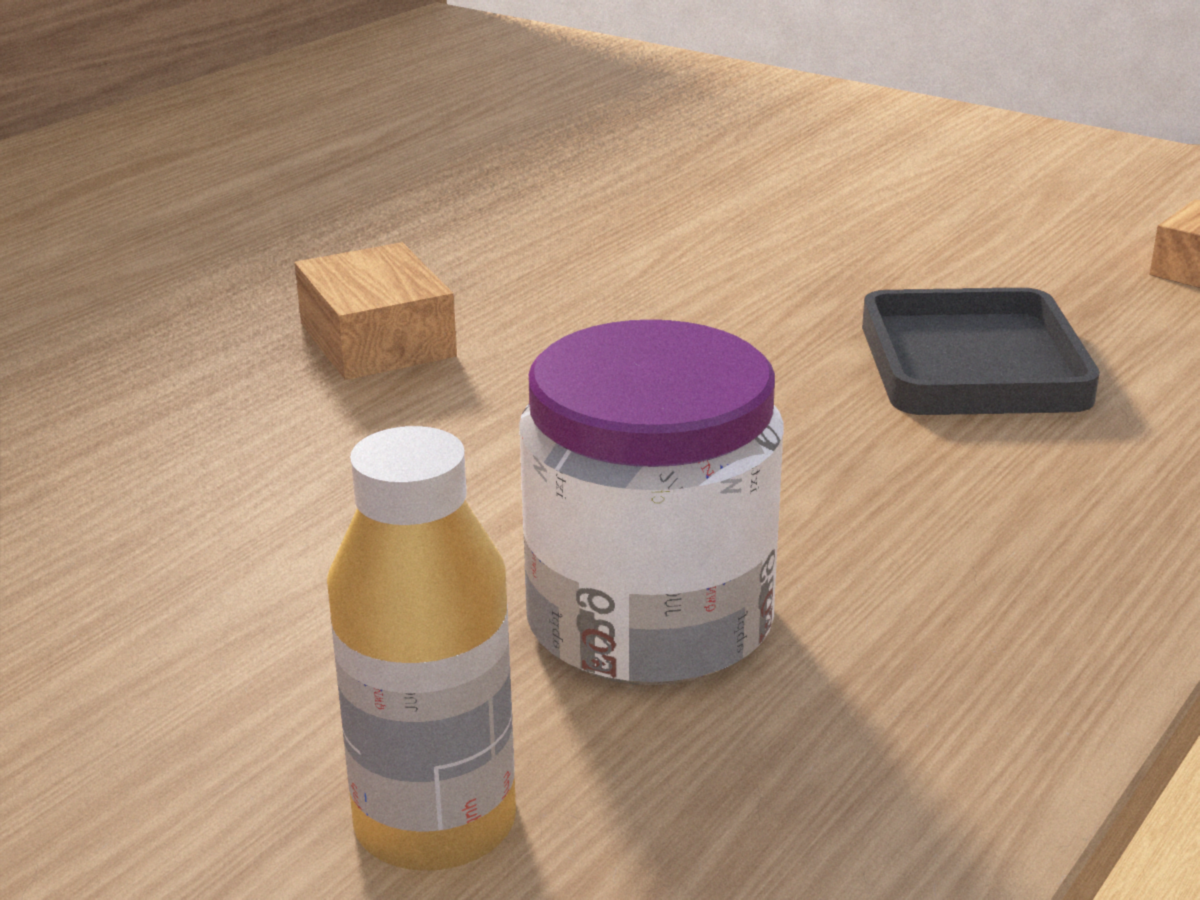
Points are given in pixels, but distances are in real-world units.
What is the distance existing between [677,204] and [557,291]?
0.452ft

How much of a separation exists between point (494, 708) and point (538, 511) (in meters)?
0.09

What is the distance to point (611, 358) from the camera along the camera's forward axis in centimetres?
54.4

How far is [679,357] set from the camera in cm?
54.4

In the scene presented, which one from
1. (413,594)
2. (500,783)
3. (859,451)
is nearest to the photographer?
(413,594)

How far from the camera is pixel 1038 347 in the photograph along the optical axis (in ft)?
2.52

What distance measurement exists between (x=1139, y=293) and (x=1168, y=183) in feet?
0.55

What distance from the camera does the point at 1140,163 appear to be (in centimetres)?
99.5

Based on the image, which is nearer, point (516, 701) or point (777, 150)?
point (516, 701)

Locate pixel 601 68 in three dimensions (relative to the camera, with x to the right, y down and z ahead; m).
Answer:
(0.001, -0.272, 1.178)

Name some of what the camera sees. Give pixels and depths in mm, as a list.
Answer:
- block (376, 310): 743 mm
- jar (650, 499): 511 mm

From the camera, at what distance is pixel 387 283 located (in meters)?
0.77

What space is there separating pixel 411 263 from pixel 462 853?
375 millimetres

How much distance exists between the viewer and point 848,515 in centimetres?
64.6

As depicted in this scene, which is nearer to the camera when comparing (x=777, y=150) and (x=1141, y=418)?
(x=1141, y=418)

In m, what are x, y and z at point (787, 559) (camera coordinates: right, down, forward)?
(0.070, 0.041, 0.619)

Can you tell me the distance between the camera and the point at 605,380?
53.0 cm

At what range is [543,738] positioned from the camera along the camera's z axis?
52.9 cm
